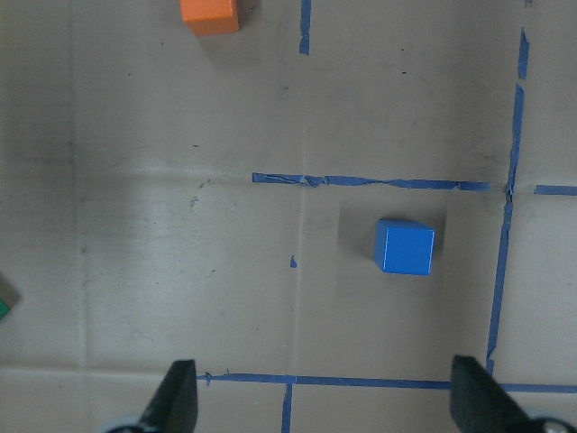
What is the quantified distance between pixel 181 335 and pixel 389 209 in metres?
0.283

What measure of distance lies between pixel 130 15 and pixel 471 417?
1.574 feet

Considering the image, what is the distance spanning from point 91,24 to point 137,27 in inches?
1.96

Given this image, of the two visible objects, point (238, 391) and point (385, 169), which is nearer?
point (385, 169)

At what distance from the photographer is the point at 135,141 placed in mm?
466

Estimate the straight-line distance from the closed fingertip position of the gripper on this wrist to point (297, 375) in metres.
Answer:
0.368

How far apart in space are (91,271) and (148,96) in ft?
0.690

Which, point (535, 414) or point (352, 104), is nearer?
point (352, 104)

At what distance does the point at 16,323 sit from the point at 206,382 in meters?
0.235

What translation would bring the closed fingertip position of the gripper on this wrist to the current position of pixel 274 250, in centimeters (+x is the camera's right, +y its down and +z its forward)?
(-3.0, -1.9, 32.2)

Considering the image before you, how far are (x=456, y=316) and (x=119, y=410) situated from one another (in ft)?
1.385

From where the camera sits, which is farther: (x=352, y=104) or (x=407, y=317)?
(x=407, y=317)

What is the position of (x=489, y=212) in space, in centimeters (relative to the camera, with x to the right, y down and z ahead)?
(22.6, -0.5, 47.5)

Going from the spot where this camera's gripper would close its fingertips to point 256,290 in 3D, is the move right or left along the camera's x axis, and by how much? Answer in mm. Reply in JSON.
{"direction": "left", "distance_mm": 51}

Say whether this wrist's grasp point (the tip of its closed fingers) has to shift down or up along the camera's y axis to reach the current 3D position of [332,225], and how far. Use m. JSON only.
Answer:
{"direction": "up", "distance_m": 0.048}

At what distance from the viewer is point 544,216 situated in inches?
18.70

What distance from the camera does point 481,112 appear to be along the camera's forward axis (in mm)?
460

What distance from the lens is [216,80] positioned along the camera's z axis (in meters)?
0.457

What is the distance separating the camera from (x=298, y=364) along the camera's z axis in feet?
1.645

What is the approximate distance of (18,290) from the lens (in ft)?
1.609

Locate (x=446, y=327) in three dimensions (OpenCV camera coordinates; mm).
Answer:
(184, 130, 494)

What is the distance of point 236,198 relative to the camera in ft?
1.557

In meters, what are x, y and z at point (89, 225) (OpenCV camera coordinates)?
(-0.230, 0.010, 0.480)

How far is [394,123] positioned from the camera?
462 mm

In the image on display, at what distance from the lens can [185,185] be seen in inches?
18.61
